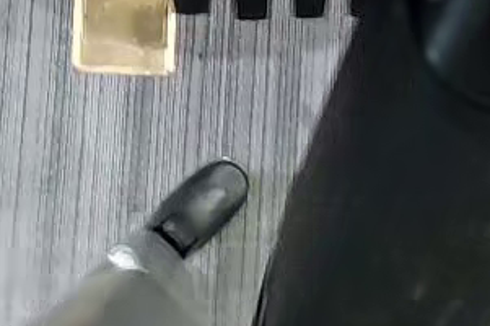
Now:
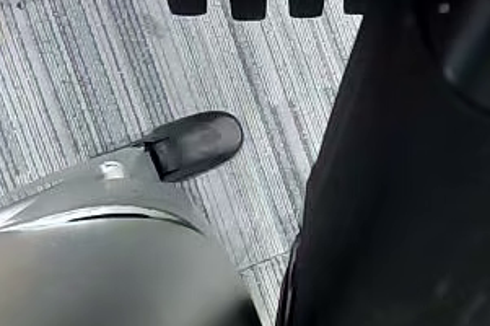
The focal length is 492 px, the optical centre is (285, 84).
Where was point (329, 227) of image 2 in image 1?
on the gripper
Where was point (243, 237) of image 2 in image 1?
out of view
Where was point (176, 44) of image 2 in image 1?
hidden
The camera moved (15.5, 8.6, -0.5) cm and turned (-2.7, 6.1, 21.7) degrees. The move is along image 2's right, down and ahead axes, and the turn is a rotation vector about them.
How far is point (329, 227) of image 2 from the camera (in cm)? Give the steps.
Match in image 1: it moves with the camera, so can't triangulate
Depth ~ 6.2 cm
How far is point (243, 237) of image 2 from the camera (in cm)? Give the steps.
Match in image 1: out of view, so can't triangulate
Depth ~ 60.9 cm
